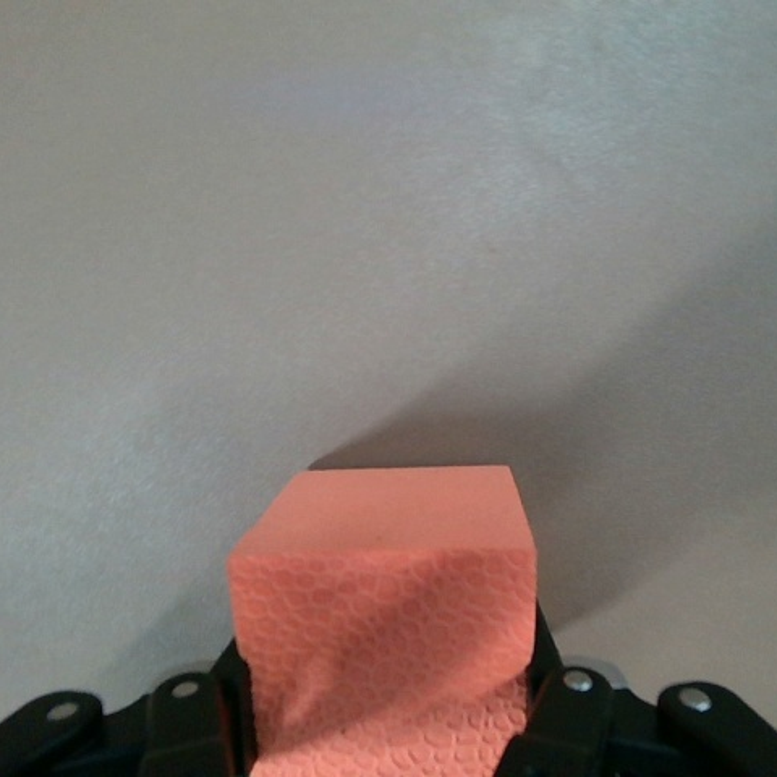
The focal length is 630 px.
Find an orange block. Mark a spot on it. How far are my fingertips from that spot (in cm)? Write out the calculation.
Where the fingertips would meet: pixel (399, 619), depth ≈ 16.4 cm
Orange block: pixel (384, 583), depth ≈ 11.9 cm
Ahead = object depth - fingertip depth = 11.9 - 16.4 = -4.5 cm
Right of the fingertips ≈ 0.0 cm
Down from the fingertips ≈ -2.3 cm
Straight-line distance = √(ahead² + right² + down²) = √((-4.5)² + 0.0² + (-2.3)²) = 5.1 cm
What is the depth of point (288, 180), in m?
0.171
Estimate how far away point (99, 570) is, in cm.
18.9
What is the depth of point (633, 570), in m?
0.183
